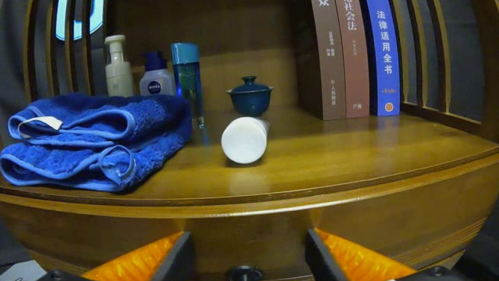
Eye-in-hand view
Operator: For a two-finger grasp, how wide is the small dark blue lidded cup? Report lengths in meters.
Robot: Maybe 0.06 meters.
Operator: what is distance between the folded blue towel near (95, 141) and the white cylinder near (245, 139)
Report lengths in meters.
Robot: Straight line: 0.12 meters.
